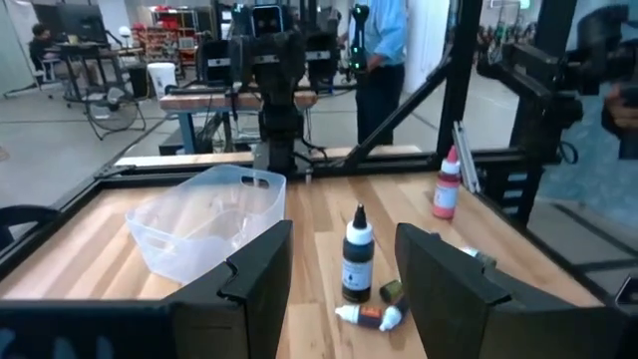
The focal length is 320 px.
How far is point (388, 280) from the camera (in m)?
0.41
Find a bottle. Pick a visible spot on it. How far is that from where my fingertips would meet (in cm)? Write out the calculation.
Where the fingertips would meet: at (351, 238), depth ≈ 11.0 cm
Bottle: at (357, 240), depth ≈ 34.4 cm
Forward = object depth - fingertip depth = 34.4 - 11.0 = 23.4 cm
Right of the fingertips ≈ 2.8 cm
Down from the fingertips ≈ 4.3 cm
Straight-line distance = √(forward² + right² + down²) = √(23.4² + 2.8² + 4.3²) = 24.0 cm
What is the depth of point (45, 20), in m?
4.13
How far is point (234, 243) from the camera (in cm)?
40.4
